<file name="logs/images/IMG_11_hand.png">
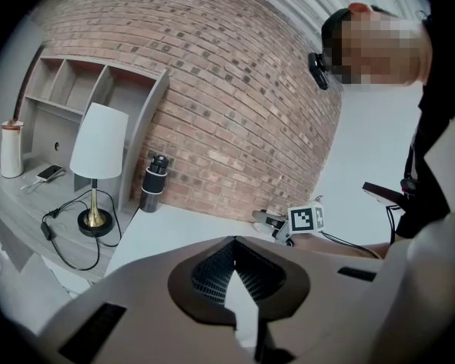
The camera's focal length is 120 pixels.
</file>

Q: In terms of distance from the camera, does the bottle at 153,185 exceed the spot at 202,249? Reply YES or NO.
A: YES.
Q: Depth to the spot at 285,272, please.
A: 5.1 cm, roughly.
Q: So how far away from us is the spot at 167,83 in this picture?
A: Close to 39.0 cm.
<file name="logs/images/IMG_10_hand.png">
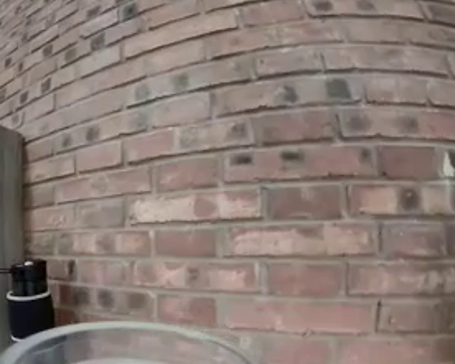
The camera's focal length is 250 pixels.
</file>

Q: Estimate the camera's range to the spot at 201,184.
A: The spot at 201,184 sits about 42.6 cm away.
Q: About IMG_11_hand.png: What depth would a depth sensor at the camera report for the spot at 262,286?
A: Estimated at 6.8 cm.
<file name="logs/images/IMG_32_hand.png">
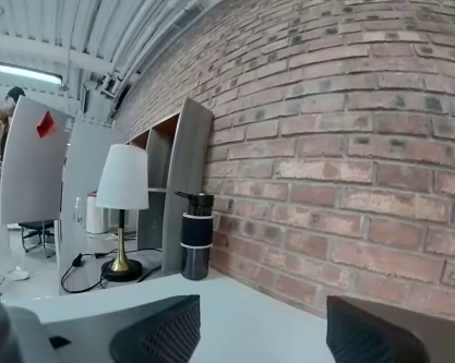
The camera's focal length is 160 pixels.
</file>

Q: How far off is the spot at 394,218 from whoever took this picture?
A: About 21.5 cm from the camera.
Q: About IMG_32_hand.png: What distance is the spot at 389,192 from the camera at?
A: The camera is 23.3 cm from the spot at 389,192.
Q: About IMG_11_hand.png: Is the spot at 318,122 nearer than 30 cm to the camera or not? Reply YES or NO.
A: NO.
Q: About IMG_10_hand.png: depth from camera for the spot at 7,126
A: About 53.4 cm.
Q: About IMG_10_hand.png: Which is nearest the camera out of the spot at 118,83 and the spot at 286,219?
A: The nearer one is the spot at 286,219.
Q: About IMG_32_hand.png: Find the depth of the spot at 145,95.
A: I'd say 161.9 cm.
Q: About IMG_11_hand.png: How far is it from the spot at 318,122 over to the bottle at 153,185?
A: Roughly 125.9 cm.
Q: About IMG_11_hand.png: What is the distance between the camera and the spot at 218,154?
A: Estimated at 60.6 cm.
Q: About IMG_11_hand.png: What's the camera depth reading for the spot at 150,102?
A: 33.0 cm, roughly.
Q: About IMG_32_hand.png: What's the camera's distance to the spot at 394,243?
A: Its depth is about 20.3 cm.
